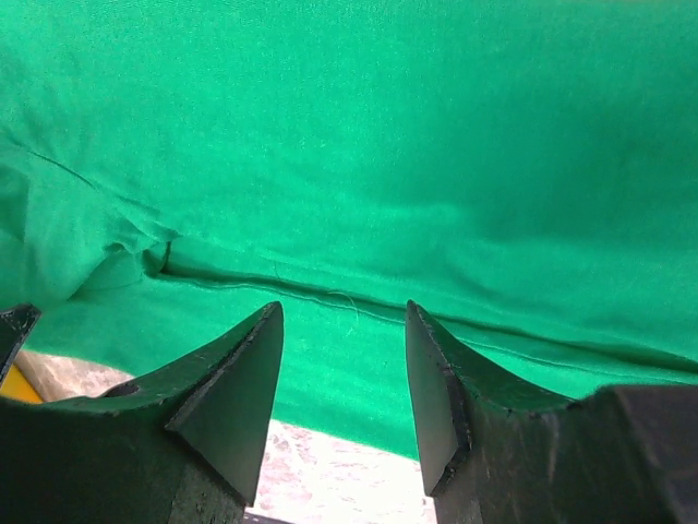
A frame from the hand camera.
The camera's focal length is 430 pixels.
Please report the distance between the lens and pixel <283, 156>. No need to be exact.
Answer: 0.18 meters, roughly.
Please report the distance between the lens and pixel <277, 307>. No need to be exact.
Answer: 0.14 meters, roughly.
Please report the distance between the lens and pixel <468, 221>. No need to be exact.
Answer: 0.17 meters, roughly.
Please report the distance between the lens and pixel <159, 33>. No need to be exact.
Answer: 0.17 meters, roughly.
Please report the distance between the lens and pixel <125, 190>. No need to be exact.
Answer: 0.22 meters, roughly.
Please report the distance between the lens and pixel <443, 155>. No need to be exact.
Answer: 0.16 meters, roughly.
